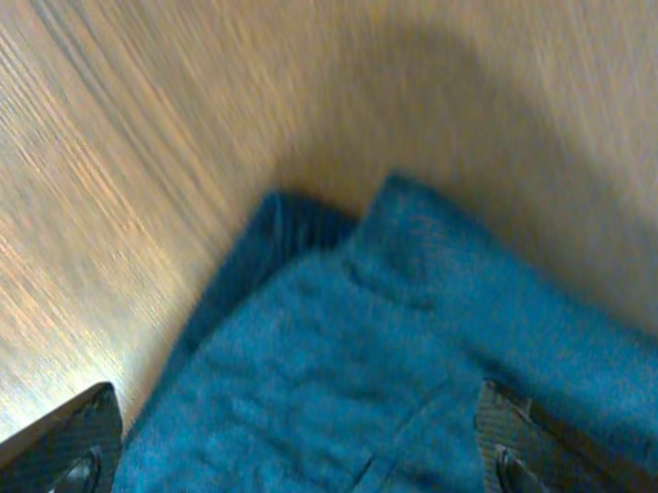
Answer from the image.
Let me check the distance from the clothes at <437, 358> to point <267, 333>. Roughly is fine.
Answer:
Somewhere around 0.09 metres.
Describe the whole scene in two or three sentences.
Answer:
A piece of blue fabric with soft folds lies on a brown, wood-grained surface. The tips of two dark gripper fingers show at the bottom of the view, over the fabric. The picture is somewhat blurry, and a shadow falls on the surface beyond the cloth.
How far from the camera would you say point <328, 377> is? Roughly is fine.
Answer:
The depth is 0.21 metres.
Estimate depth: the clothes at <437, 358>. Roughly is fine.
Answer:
About 0.23 metres from the camera.
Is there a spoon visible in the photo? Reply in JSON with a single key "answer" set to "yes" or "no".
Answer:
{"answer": "no"}
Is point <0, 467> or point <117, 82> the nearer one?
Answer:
Pretty sure it's point <0, 467>.
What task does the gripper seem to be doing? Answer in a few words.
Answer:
Handling or folding cloth
